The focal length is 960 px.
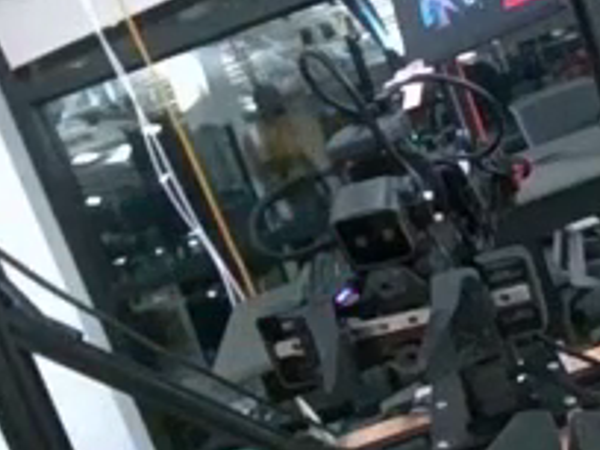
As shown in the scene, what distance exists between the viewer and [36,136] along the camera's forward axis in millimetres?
3852

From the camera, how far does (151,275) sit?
3866 millimetres

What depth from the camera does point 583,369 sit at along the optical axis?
0.778 m

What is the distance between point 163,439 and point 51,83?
57.35 inches

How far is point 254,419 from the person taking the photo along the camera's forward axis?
2.552ft

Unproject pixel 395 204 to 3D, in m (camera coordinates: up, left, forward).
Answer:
(0.013, -0.061, 0.600)

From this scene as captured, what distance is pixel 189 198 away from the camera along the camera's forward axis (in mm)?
3813

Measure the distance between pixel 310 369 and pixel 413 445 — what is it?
0.642 feet

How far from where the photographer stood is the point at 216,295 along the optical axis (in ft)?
12.589

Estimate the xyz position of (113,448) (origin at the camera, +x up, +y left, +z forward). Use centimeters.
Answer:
(-88.5, 71.6, 388.9)

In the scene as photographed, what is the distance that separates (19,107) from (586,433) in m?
3.924

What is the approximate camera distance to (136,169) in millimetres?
3832

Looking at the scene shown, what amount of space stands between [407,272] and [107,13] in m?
3.346

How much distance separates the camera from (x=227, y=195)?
3786mm

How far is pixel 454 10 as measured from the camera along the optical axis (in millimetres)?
1556

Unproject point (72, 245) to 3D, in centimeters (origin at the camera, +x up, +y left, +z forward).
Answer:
(-8.6, 85.0, 386.9)
